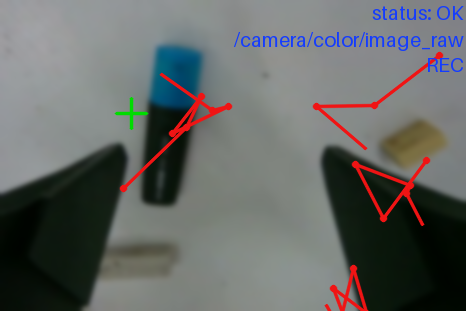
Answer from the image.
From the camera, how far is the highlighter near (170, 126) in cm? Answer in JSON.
{"estimate_cm": 19.5}
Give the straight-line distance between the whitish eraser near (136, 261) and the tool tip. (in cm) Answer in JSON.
{"estimate_cm": 13.8}
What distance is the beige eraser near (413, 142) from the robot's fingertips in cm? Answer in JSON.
{"estimate_cm": 13.9}
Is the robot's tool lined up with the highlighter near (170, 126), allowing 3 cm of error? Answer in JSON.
{"estimate": false}
